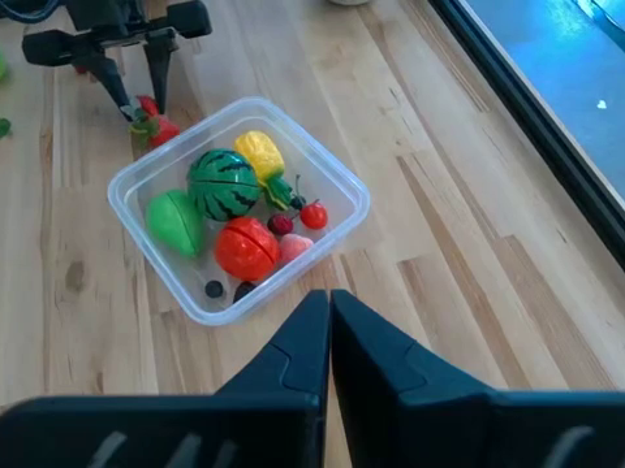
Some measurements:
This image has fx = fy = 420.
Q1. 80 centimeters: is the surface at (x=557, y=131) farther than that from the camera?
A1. no

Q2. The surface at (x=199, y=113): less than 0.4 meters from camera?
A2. no

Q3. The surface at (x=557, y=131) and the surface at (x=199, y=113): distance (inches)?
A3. Straight line: 14.7 inches.

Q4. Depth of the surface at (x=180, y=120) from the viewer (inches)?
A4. Its depth is about 18.4 inches.

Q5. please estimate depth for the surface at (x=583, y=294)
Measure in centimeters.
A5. Its depth is about 37.5 centimeters.

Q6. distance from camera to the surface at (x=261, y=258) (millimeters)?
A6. Looks like 346 millimeters.

